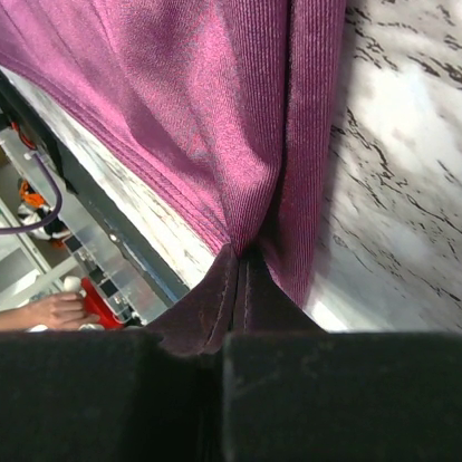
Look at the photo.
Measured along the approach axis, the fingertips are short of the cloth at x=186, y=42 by 0.02 m.
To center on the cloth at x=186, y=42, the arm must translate left.
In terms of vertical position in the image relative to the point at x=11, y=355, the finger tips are further up.
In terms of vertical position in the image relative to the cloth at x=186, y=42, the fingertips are further down.
